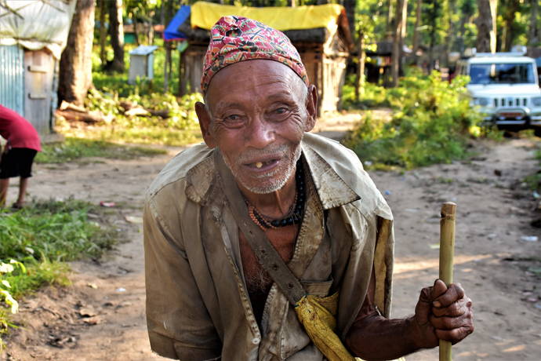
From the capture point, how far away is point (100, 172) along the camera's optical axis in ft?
29.1

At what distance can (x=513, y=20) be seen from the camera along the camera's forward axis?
99.8ft

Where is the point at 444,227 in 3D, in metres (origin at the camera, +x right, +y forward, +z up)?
(0.53, 1.76, -0.14)

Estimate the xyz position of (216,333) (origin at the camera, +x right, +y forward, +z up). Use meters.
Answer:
(-0.20, 2.16, -0.57)

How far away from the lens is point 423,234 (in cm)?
612

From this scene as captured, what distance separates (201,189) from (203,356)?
0.62 meters

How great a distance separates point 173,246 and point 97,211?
464 cm

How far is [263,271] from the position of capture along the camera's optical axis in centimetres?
208

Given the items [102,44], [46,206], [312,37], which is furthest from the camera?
[102,44]

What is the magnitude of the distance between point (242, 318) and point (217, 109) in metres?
0.72

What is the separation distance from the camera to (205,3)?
51.6ft

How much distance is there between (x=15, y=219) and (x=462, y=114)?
29.7 ft

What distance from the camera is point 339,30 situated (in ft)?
58.9

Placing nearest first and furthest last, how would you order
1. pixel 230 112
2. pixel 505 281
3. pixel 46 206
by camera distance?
pixel 230 112, pixel 505 281, pixel 46 206

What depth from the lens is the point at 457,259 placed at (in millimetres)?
5352

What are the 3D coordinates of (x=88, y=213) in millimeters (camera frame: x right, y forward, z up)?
(-1943, 6238, -348)

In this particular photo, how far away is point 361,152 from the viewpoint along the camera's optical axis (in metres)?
10.2

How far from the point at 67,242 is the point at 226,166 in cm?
329

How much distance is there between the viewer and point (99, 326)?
3.86 m

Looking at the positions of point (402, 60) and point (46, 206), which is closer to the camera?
point (46, 206)

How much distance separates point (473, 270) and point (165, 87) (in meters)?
14.6

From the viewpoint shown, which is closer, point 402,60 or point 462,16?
point 402,60

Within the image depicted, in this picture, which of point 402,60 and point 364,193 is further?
point 402,60
